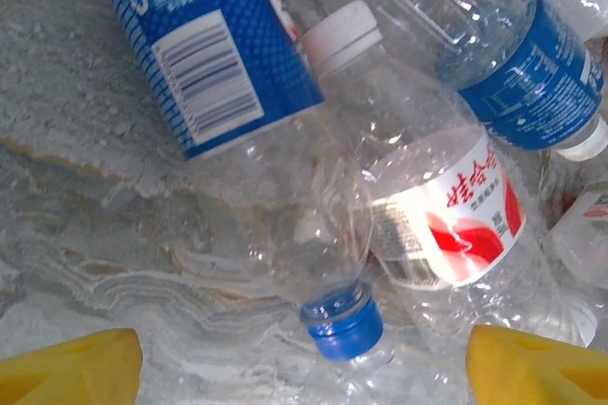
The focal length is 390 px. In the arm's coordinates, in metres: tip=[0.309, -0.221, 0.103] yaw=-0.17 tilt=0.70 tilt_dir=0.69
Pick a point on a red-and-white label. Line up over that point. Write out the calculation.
Red-and-white label: at (445, 230)
Going straight down, the gripper lands at: (206, 294)
Offset right in the image ≈ 0.080 m
Offset up in the image ≈ 0.028 m
Image right, in the arm's axes = (cos(yaw), sin(yaw)) = (cos(-0.17), sin(-0.17)) = (0.986, -0.169)
Image up, in the arm's axes = (-sin(yaw), cos(yaw)) = (0.169, 0.986)
Move = offset right * image right + offset up * image up = 0.080 * (0.986, -0.169) + 0.028 * (0.169, 0.986) = (0.084, 0.014) m
Target = tip + move = (0.309, -0.221) + (0.084, 0.014) = (0.393, -0.207) m
Length of the move = sqrt(0.084^2 + 0.014^2) = 0.085 m
Already lined up (within 0.02 m)? 0.085 >= 0.02, so no
